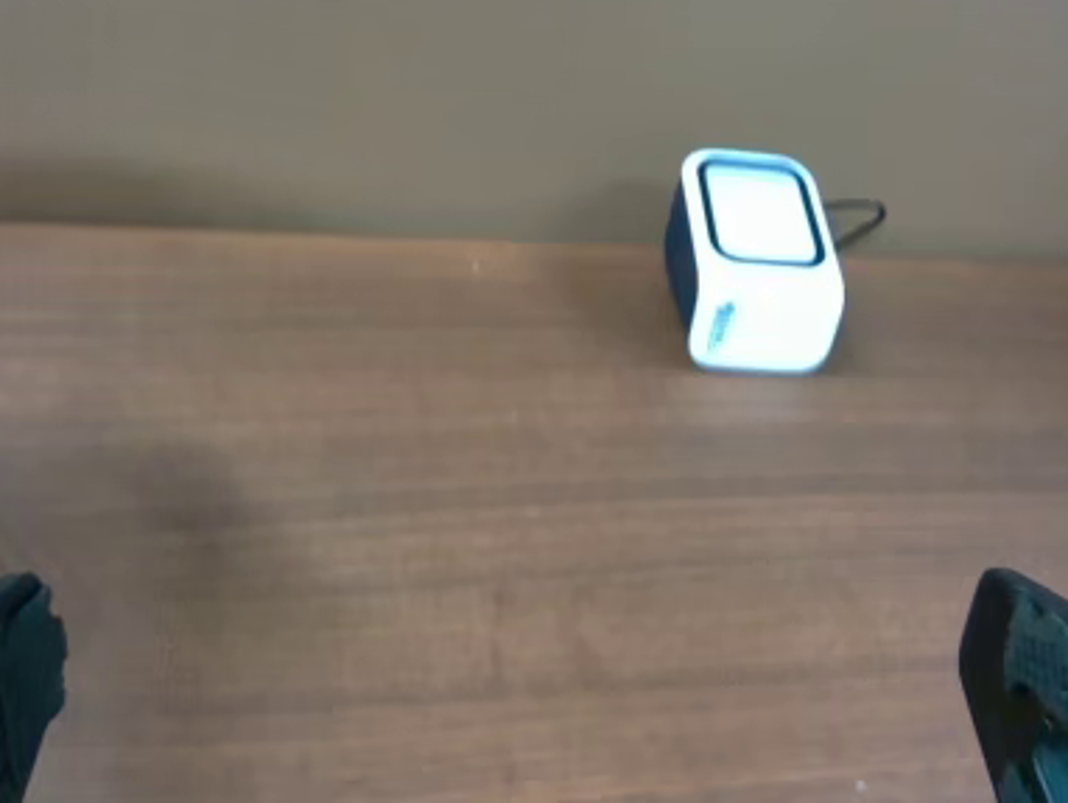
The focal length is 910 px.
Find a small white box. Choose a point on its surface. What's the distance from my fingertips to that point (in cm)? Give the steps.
Where the fingertips would meet: pixel (503, 622), depth ≈ 9.5 cm
Small white box: pixel (750, 244), depth ≈ 53.2 cm
Forward = object depth - fingertip depth = 53.2 - 9.5 = 43.7 cm
Right of the fingertips ≈ 14.0 cm
Down from the fingertips ≈ -6.7 cm
Straight-line distance = sqrt(forward^2 + right^2 + down^2) = sqrt(43.7^2 + 14.0^2 + (-6.7)^2) = 46.4 cm
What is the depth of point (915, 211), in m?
0.68
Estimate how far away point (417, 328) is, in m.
0.54
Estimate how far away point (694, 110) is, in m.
0.61
